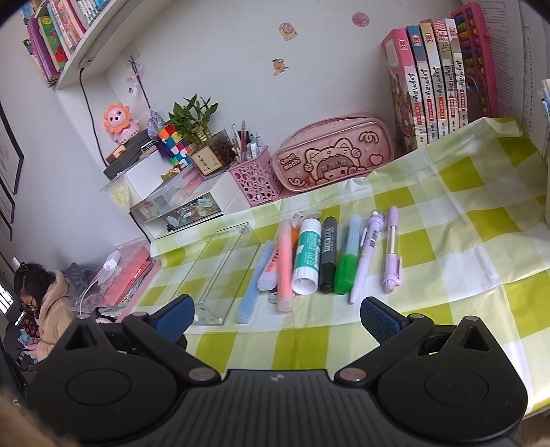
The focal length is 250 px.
- how far away is the spot at x=116, y=221 from the camera in this shot
[meters]
- 0.760 m
- As seen in the photo, which lies farther from the camera: the spot at x=345, y=384 or the spot at x=434, y=115?
- the spot at x=434, y=115
- distance camera the spot at x=191, y=30
[meters]
- 0.381 m
- the depth at the spot at x=414, y=392, in meters?
- 0.044 m
- Farther one, the spot at x=437, y=88 or the spot at x=256, y=127?
- the spot at x=256, y=127
- Find the real distance, not the image one, between the spot at x=434, y=115 and the spot at x=116, y=221. [meters]
- 0.915 m
